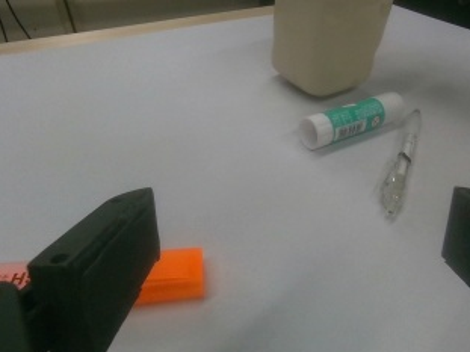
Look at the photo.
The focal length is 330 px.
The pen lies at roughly 0.220 m from the camera.
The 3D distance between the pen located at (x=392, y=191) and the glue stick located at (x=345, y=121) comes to 0.067 m.
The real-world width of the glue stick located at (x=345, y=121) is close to 0.024 m.
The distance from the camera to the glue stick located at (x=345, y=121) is 0.253 m.
